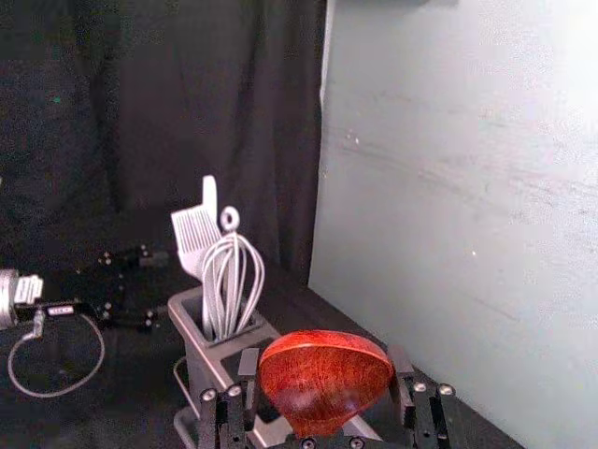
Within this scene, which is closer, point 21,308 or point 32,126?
point 21,308

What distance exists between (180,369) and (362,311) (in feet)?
2.020

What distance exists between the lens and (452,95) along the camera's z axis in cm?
65.7

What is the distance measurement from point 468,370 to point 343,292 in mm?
358

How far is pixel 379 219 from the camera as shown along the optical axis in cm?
85.2

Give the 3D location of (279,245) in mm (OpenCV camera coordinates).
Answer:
(-53, 57, 1043)

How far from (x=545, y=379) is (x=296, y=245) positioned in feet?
2.047

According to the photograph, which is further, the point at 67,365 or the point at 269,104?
the point at 269,104

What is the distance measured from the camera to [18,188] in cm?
67.4

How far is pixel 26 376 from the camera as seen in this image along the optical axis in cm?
43.0

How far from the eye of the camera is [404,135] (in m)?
0.751

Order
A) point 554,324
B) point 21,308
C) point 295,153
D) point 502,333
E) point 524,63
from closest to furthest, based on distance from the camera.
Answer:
point 21,308 → point 524,63 → point 554,324 → point 502,333 → point 295,153

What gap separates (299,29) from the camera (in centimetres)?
78.9

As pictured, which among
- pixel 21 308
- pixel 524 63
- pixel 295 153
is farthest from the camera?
pixel 295 153

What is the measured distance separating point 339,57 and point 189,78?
33.3 centimetres

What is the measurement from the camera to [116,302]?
0.392m

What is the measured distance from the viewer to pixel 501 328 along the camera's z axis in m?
0.695

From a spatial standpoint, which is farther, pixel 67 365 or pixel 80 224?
pixel 80 224

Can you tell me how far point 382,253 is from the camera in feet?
2.856

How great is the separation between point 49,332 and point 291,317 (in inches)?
13.27

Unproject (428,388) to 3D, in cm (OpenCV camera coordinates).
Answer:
(4.6, 5.8, 13.0)

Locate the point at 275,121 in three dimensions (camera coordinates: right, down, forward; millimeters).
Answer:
(-55, -247, 873)

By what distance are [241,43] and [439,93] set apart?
1.365 ft
